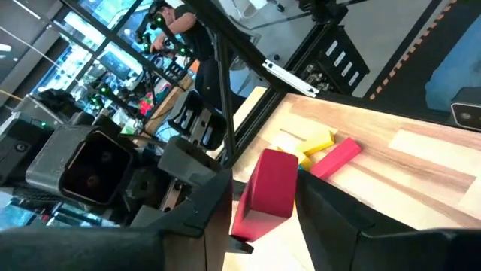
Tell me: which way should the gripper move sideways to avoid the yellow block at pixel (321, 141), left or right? Left.
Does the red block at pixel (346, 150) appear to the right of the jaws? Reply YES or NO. YES.
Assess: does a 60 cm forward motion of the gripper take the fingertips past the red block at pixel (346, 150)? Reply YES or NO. YES.
